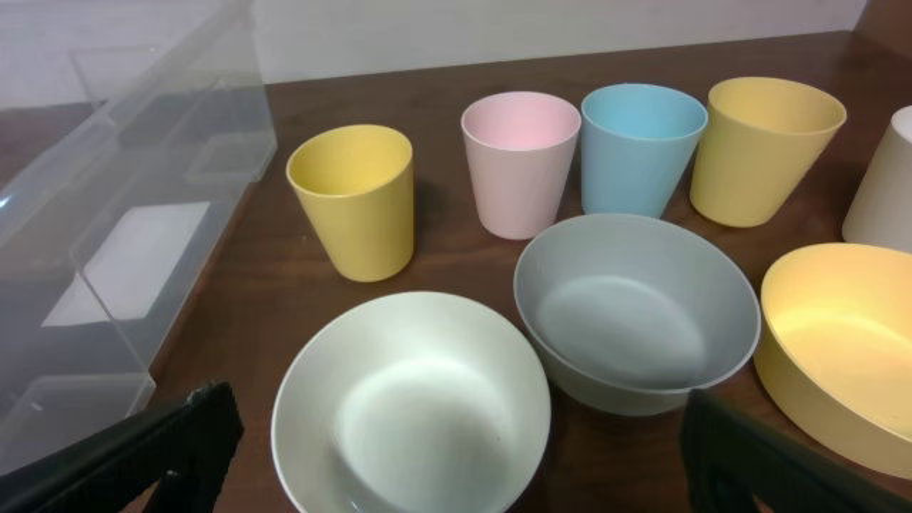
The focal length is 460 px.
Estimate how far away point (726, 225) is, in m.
0.336
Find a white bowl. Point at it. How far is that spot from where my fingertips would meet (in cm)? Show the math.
Where the fingertips would meet: at (450, 424), depth ≈ 9.5 cm
White bowl: at (413, 406), depth ≈ 24.2 cm
Forward = object depth - fingertip depth = 24.2 - 9.5 = 14.7 cm
Right of the fingertips ≈ -2.0 cm
Down from the fingertips ≈ 4.5 cm
Straight-line distance = sqrt(forward^2 + right^2 + down^2) = sqrt(14.7^2 + (-2.0)^2 + 4.5^2) = 15.5 cm
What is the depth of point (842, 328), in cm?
26.5
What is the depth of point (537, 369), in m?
0.205
